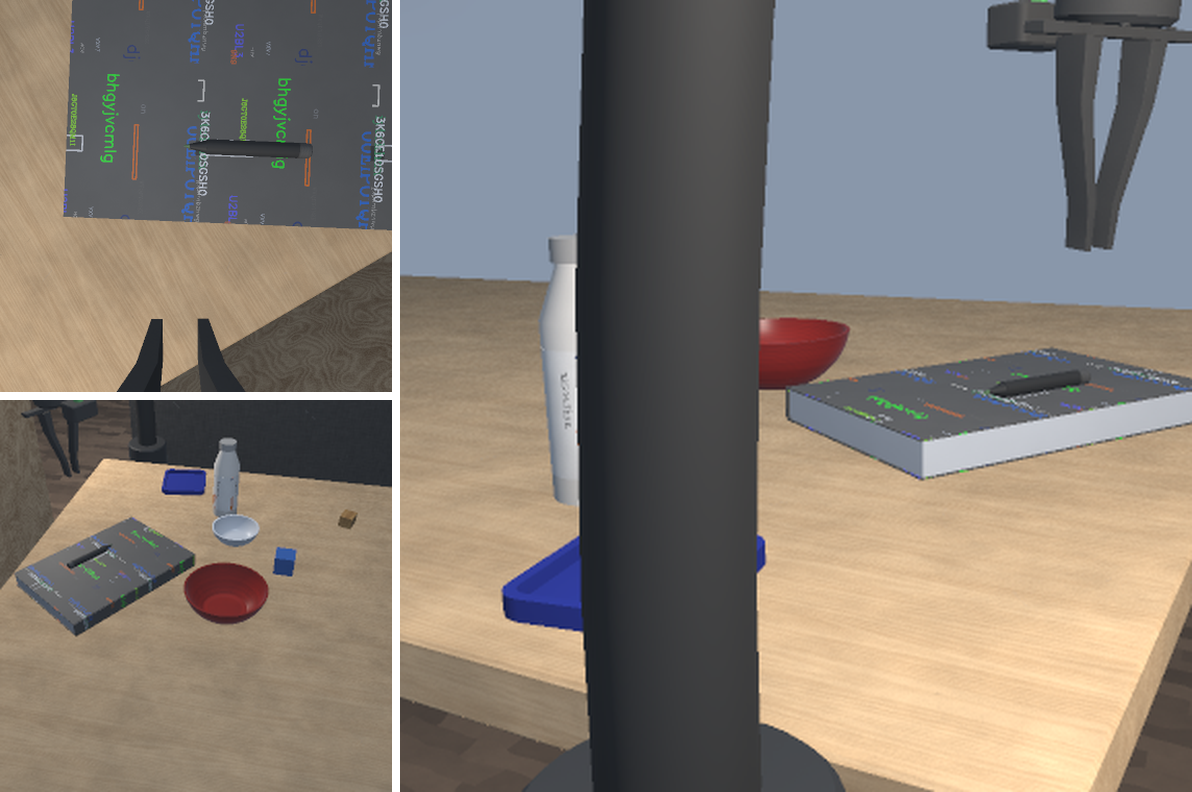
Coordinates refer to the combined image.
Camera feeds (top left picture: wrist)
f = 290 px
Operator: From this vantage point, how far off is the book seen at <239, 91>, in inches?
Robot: 8.4 in.
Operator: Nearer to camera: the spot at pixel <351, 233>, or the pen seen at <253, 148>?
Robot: The pen seen at <253, 148>.
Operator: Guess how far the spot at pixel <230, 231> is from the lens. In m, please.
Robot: 0.236 m.
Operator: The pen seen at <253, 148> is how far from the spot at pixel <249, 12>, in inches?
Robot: 4.0 in.
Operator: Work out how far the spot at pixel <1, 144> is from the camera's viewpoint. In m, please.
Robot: 0.229 m.
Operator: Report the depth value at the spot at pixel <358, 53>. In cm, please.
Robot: 21.6 cm.
